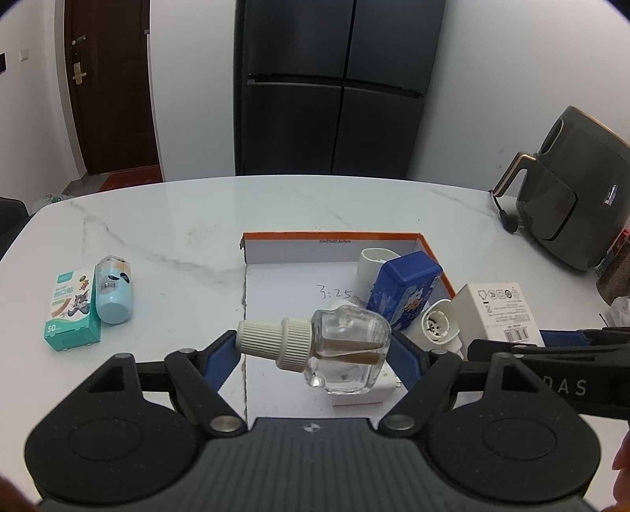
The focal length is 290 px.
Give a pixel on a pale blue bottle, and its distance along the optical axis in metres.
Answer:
[114,289], 0.264 metres

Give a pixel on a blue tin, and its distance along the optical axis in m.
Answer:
[405,291], 0.253 m

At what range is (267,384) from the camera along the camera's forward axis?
0.259m

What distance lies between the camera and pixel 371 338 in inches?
5.16

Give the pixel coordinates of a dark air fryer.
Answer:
[567,196]

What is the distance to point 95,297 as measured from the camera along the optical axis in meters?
0.277

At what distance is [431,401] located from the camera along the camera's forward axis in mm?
67

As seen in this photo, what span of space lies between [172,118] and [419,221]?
108.2 cm

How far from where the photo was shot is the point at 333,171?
4.490ft

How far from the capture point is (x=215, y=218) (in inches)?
16.96

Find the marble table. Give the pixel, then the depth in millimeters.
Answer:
(177, 236), 395 millimeters

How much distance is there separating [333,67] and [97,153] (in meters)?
1.964

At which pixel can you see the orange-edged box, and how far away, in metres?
[335,235], 0.353 metres

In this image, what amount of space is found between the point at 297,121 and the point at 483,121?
769 millimetres

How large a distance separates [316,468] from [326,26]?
4.237ft

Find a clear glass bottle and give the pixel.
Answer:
(347, 350)

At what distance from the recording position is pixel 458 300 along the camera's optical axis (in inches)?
7.31

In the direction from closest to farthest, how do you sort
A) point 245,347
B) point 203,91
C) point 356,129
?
1. point 245,347
2. point 203,91
3. point 356,129

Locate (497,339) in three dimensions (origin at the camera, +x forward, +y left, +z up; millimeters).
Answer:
(153, -114, -43)

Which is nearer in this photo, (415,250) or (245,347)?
(245,347)

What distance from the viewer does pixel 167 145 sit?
1088 millimetres

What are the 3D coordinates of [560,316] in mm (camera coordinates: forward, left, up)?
(353, -406, -77)
